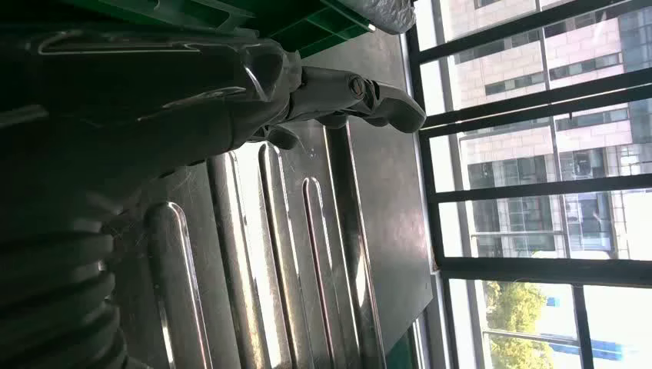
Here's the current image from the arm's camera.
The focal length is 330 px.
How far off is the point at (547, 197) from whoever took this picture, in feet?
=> 8.0
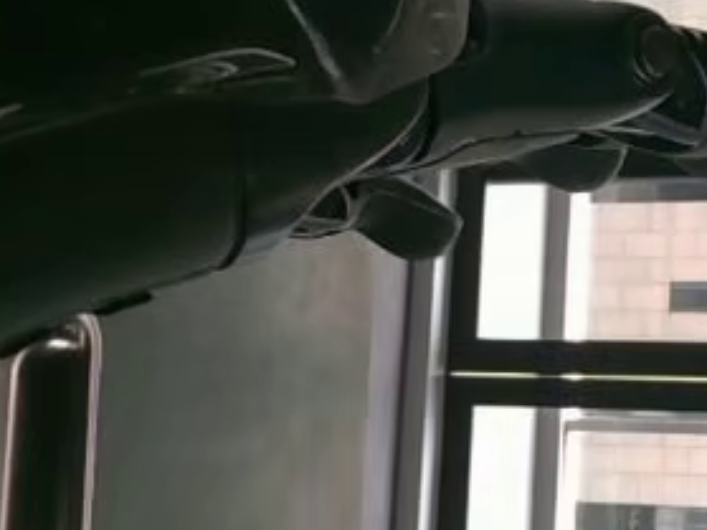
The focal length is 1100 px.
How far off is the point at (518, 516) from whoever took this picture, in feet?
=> 9.8
